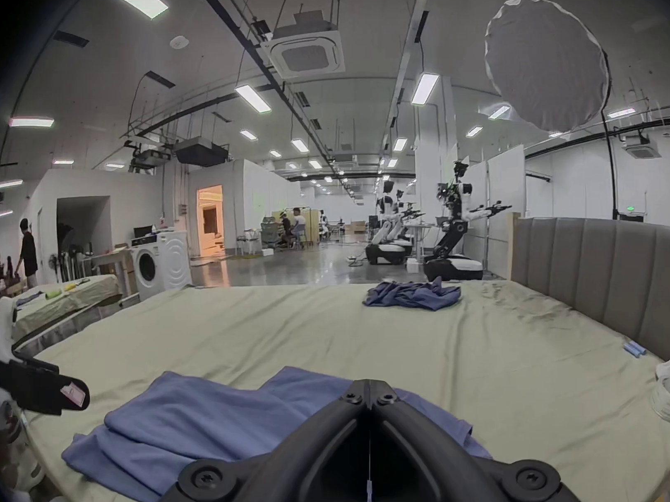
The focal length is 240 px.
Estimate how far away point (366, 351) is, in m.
0.51
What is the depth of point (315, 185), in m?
6.96
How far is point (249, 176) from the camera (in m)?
6.12
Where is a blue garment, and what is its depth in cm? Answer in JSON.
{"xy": [434, 297], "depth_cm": 78.8}
